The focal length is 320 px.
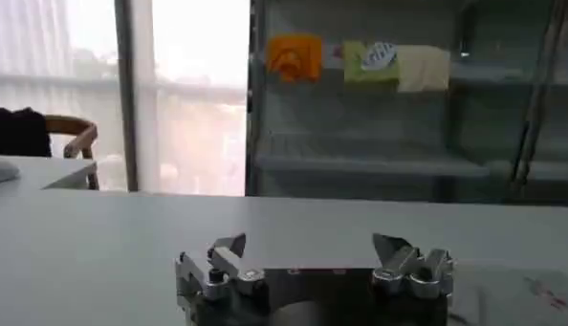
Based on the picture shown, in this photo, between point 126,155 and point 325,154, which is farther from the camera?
point 126,155

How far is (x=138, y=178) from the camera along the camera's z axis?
5.911 ft

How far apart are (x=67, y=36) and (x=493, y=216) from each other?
78.66 inches

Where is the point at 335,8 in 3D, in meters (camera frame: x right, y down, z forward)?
(0.230, -0.695, 1.404)

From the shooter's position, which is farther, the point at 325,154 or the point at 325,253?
the point at 325,154

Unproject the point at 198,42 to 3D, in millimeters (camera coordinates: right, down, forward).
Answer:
(-434, -612, 1607)

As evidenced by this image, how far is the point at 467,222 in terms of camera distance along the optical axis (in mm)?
558

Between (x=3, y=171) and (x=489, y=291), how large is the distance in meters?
0.852

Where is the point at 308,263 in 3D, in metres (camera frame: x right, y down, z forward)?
(0.032, 0.131, 0.411)

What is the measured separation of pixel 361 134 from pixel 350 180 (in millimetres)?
231

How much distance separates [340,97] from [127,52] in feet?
3.659

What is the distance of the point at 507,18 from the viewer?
1150 millimetres

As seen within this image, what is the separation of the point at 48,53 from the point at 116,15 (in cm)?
43.0

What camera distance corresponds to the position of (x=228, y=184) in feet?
5.850

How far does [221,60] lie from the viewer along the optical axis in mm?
1622

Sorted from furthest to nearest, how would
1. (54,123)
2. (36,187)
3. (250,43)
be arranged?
(54,123) > (250,43) > (36,187)

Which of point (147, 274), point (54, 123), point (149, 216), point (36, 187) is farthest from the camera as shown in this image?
point (54, 123)

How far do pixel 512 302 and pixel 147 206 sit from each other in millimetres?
543

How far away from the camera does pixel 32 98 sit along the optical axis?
1.728 meters

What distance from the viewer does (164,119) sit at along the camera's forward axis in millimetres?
1715

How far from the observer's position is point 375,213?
0.572m

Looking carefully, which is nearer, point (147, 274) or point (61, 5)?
point (147, 274)

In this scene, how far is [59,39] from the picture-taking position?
164.8cm
